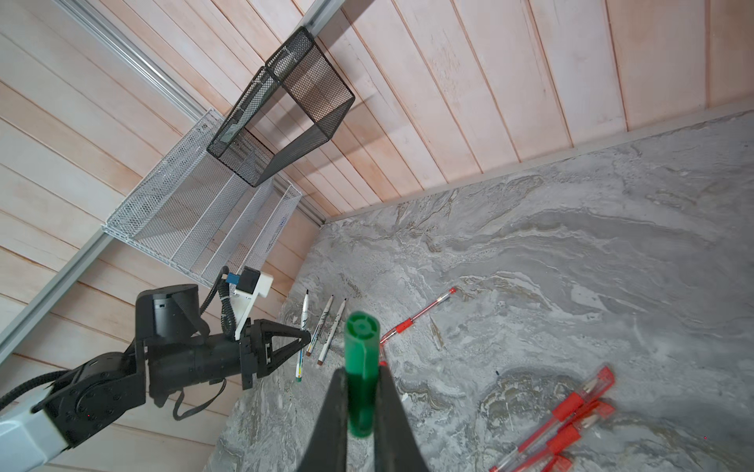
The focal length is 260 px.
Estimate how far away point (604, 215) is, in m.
0.326
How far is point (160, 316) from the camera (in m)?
0.331
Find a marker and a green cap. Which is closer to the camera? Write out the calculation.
Marker: at (339, 315), depth: about 55.9 cm
Green cap: at (362, 325), depth: about 8.4 cm
Compare the depths: 8.4 < 55.9
Closer: green cap
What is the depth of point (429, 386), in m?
0.356
